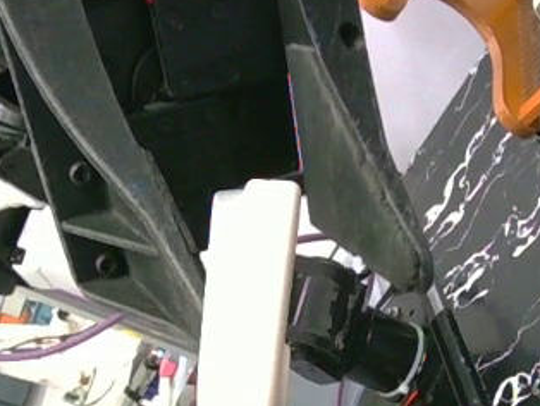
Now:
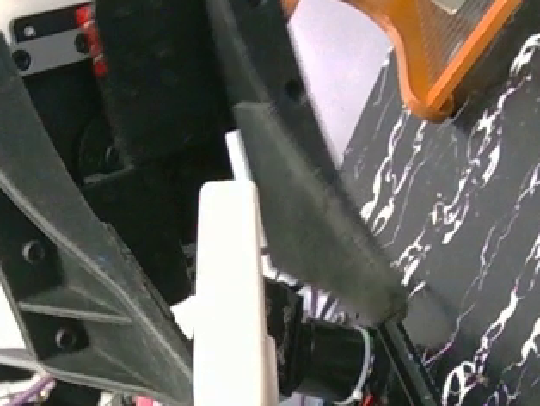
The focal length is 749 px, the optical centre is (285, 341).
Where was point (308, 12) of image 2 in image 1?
[412, 10]
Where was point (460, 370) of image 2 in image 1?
[514, 380]
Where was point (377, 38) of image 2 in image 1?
[471, 45]
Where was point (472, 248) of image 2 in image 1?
out of view
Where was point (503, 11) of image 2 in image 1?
out of view
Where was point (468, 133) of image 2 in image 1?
out of view
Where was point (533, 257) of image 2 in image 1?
out of view
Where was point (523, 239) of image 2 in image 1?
out of view
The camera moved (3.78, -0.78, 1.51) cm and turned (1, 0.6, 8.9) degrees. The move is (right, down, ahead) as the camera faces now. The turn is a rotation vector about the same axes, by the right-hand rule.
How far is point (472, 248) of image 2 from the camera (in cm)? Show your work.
Same point in image 1: out of view, so can't triangulate
Depth ≈ 50.4 cm
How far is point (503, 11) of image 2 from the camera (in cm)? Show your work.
Same point in image 1: out of view, so can't triangulate
Depth ≈ 48.6 cm
